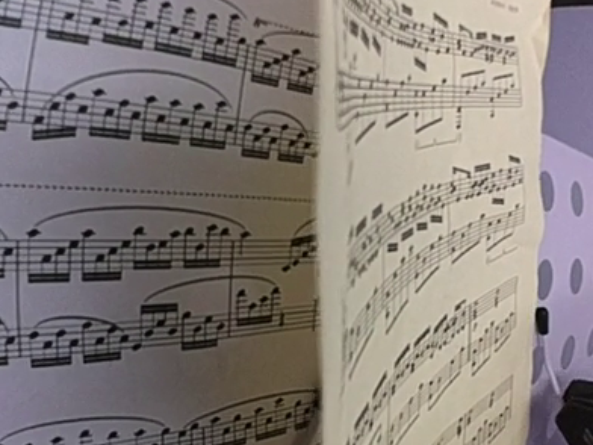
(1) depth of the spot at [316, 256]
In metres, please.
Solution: 0.136m.
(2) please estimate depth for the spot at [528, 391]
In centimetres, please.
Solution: 21.6cm.
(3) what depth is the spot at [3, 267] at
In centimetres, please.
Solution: 8.8cm.
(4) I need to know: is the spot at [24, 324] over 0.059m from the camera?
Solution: Yep.
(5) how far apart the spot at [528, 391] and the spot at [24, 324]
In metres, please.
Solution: 0.213m.
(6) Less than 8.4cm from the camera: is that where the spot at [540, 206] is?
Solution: Nope.
